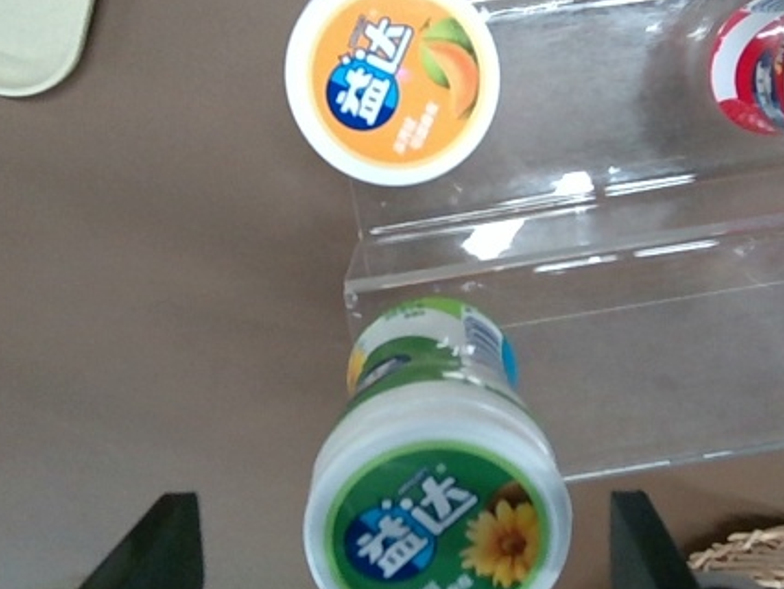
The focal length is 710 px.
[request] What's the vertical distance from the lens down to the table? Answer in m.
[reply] 0.357 m
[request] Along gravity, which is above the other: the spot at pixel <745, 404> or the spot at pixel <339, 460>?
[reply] The spot at pixel <339, 460>
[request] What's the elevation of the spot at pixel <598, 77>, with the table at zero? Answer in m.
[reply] 0.000 m
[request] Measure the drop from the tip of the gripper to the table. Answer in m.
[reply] 0.220 m
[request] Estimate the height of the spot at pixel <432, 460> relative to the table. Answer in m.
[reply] 0.231 m
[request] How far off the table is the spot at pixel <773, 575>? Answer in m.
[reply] 0.055 m
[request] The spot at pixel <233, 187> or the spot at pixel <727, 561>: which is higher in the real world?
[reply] The spot at pixel <727, 561>
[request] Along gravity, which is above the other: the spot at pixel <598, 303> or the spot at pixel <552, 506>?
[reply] The spot at pixel <552, 506>
